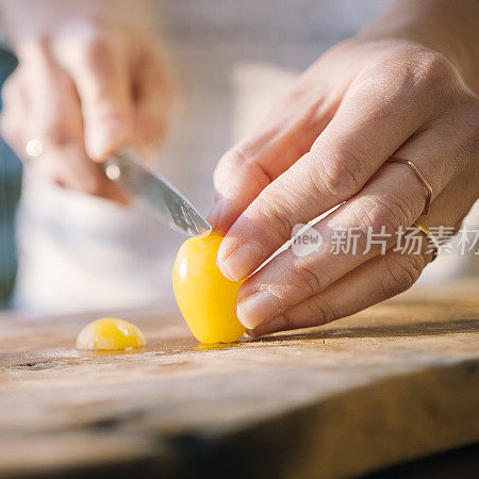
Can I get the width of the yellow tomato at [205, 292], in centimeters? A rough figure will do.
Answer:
2 centimeters.
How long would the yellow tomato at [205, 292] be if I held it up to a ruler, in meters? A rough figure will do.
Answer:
0.03 meters.
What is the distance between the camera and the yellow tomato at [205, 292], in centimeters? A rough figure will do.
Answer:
30 centimeters.
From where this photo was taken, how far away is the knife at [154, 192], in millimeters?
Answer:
362 millimeters.
